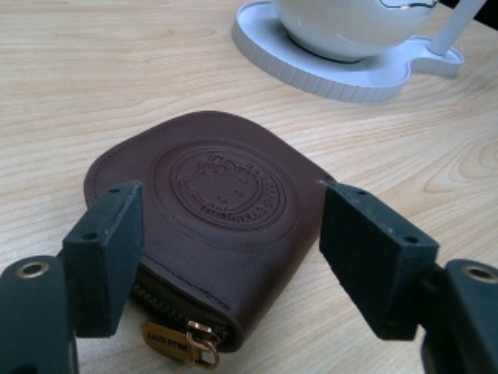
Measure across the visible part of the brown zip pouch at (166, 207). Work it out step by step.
Actual size ~ 8.5 cm
Endpoints: (98, 158), (280, 289)
Apparent size = sqrt((280 - 98)**2 + (289 - 158)**2) = 224 px
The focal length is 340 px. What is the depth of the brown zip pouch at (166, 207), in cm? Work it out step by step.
Depth = focal length * actual size / apparent size = 340 * 8.5 / 224 = 12.9 cm
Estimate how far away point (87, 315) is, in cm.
7.2
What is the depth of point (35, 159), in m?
0.168
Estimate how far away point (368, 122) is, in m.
0.258
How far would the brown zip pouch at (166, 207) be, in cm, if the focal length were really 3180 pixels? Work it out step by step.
Depth = focal length * actual size / apparent size = 3180 * 8.5 / 224 = 120.7 cm
